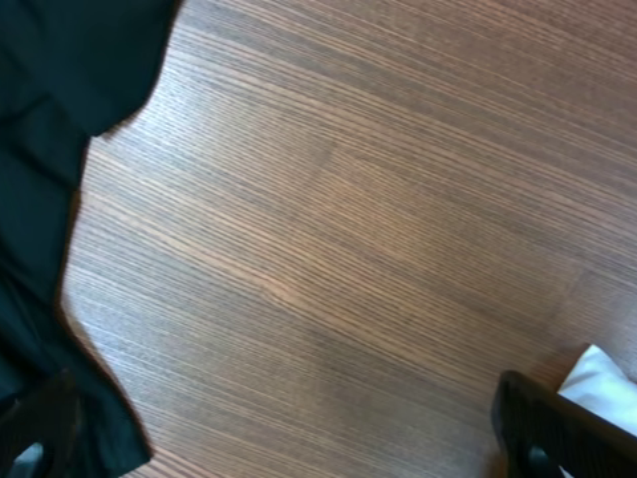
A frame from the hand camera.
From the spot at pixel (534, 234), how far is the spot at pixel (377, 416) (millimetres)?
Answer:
roughly 145 mm
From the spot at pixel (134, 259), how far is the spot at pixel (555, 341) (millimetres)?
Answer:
roughly 259 mm
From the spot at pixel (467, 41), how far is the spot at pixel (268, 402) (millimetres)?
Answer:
roughly 241 mm
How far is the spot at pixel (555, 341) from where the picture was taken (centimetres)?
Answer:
Approximately 26.9 cm.
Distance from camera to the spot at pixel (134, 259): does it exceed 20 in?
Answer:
No
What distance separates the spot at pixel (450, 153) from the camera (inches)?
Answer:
That's 9.8 in.
